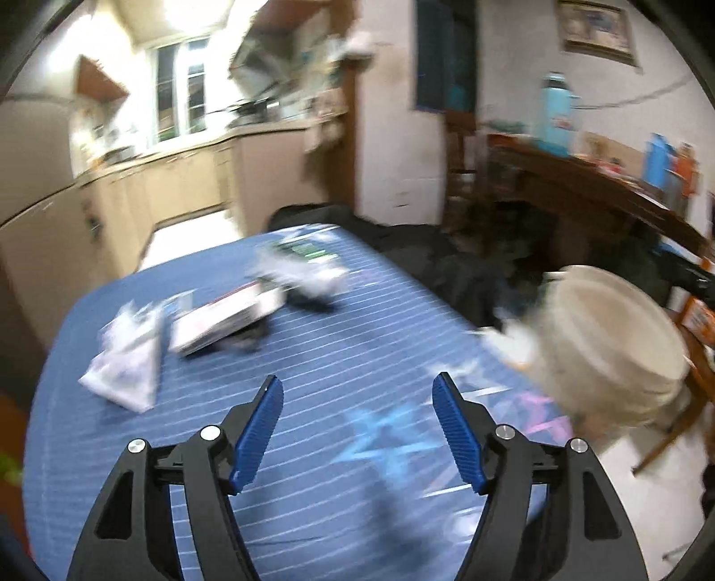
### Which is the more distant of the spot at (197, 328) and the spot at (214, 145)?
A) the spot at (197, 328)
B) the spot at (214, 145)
B)

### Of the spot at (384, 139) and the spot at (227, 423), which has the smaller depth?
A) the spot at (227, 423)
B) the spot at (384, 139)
A)

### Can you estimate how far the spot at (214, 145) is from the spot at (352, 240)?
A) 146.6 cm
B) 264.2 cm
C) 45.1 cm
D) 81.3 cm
B)

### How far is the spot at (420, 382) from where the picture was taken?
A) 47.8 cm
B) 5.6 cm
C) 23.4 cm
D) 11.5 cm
C)

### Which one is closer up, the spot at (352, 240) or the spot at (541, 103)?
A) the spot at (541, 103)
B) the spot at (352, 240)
B)

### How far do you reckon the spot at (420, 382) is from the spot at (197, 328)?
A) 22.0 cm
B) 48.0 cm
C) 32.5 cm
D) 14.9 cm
A)

